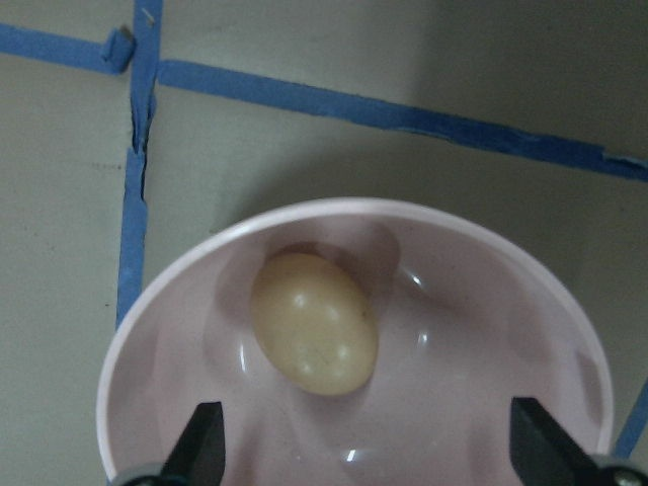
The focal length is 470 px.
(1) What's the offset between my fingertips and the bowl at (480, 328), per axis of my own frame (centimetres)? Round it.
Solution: 5 right, 2 up, 2 forward
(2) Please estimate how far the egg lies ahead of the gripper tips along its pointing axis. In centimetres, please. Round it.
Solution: 1
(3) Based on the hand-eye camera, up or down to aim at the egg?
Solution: up
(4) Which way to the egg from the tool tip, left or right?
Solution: left
